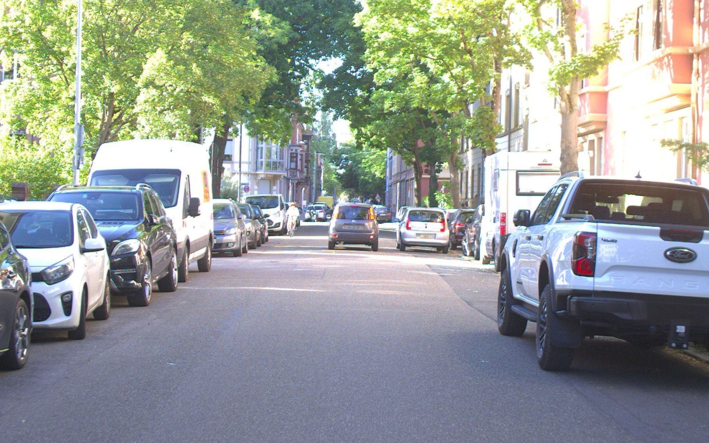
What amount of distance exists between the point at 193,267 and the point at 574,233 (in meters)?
13.3

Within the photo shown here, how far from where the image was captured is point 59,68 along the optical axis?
137 ft

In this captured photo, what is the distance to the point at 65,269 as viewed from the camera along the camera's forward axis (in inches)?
558

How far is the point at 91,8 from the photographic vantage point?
41.0 m

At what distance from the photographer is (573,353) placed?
39.1ft

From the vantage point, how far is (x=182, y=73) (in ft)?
126

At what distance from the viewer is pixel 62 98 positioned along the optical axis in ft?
137

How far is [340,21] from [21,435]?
215ft

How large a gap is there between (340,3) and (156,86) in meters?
31.8

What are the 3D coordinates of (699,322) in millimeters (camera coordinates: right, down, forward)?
(2904, 845, 11178)

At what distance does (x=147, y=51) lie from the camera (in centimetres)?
4053

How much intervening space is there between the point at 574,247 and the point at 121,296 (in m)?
7.31

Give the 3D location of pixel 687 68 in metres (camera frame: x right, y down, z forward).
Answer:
(7.38, -3.38, 29.42)

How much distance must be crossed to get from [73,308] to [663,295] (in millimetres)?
6186

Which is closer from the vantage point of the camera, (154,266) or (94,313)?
(94,313)

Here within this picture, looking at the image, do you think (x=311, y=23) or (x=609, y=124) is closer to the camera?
(x=609, y=124)

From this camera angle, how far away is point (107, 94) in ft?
133

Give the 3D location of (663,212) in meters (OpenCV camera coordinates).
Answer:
(2.98, -0.08, 12.86)

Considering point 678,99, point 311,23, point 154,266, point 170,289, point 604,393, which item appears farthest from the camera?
point 311,23

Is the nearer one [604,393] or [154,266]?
[604,393]

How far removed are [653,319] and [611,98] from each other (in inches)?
1140

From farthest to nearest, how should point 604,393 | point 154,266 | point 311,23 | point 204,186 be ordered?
point 311,23 → point 204,186 → point 154,266 → point 604,393

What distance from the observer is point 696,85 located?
29322 millimetres
